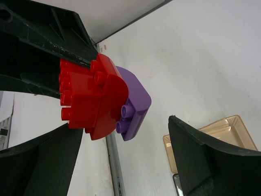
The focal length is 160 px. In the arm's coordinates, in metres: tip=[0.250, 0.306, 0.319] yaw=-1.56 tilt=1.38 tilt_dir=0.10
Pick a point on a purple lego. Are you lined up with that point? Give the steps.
Purple lego: at (132, 102)
Where the gripper would land, going straight down: (125, 120)
Error right in the picture: about 0.022 m
Error up in the picture: about -0.002 m
Picture right, in the arm's axes = (cos(yaw), sin(yaw)) = (cos(-1.56), sin(-1.56)) = (0.011, -1.000)
Picture up, in the arm's axes = (-sin(yaw), cos(yaw)) = (1.000, 0.011)
Move = error right * picture right + error up * picture up = 0.022 * (0.011, -1.000) + (-0.002) * (1.000, 0.011) = (-0.002, -0.022) m
Target = tip + move = (0.250, 0.306) + (-0.002, -0.022) = (0.248, 0.284) m
Distance to move = sqrt((-0.002)^2 + (-0.022)^2) = 0.022 m
Lined up (within 0.02 m)? 0.022 >= 0.02, so no
